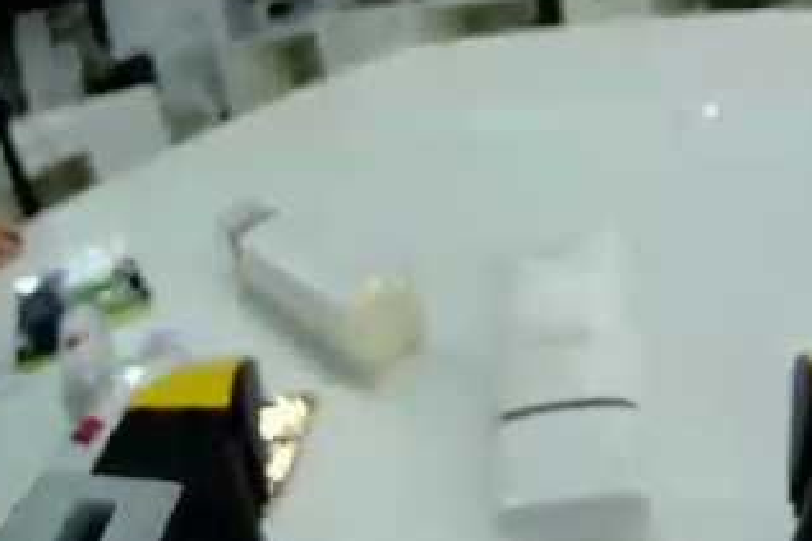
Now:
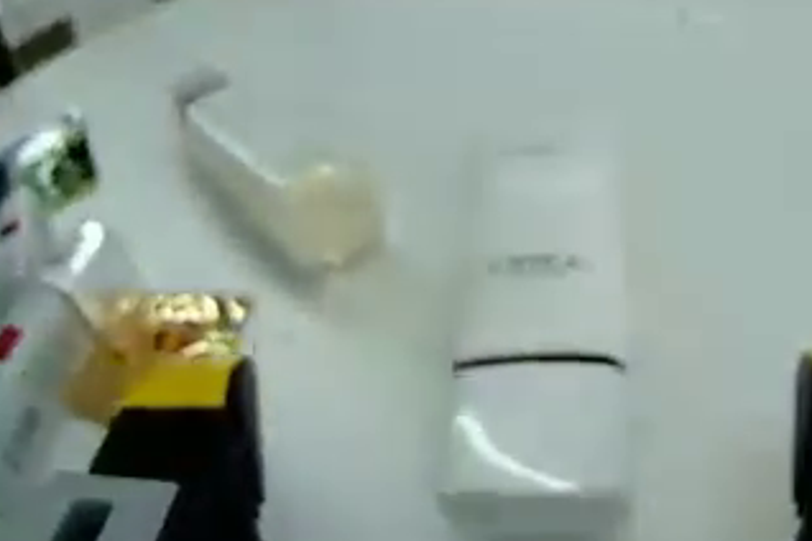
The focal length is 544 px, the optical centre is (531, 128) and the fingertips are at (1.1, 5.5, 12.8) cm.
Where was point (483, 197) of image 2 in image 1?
[512, 292]
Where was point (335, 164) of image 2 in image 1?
[384, 277]
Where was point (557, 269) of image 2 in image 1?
[578, 340]
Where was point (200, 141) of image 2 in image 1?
[255, 265]
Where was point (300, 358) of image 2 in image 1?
[363, 437]
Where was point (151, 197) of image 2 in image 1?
[210, 316]
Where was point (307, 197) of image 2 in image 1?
[362, 304]
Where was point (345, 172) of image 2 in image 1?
[393, 281]
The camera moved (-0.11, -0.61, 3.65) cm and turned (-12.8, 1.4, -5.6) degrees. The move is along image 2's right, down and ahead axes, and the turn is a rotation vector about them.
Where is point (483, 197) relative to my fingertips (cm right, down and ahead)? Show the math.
In image 1: (512, 292)
Lens distortion: too large to triangulate
Depth by eye ≈ 18.0 cm
Right of the camera = (x - centre x) × depth / focal length = (483 - 531) × 18.0 / 544 = -1.6 cm
Down from the camera = (y - centre y) × depth / focal length = (197 - 128) × 18.0 / 544 = 2.3 cm
Offset = (right, down, depth) - fingertips = (-1.6, 2.3, 18.0) - (1.1, 5.5, 12.8) = (-2.7, -3.2, 5.2) cm
Is that point where the fingertips would close? no
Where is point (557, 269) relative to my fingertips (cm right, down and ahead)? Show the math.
In image 1: (578, 340)
Lens distortion: too large to triangulate
Depth by eye ≈ 13.8 cm
Right of the camera = (x - centre x) × depth / focal length = (557 - 531) × 13.8 / 544 = 0.7 cm
Down from the camera = (y - centre y) × depth / focal length = (269 - 128) × 13.8 / 544 = 3.6 cm
Offset = (right, down, depth) - fingertips = (0.7, 3.6, 13.8) - (1.1, 5.5, 12.8) = (-0.4, -1.9, 1.0) cm
Is that point where the fingertips would close? no
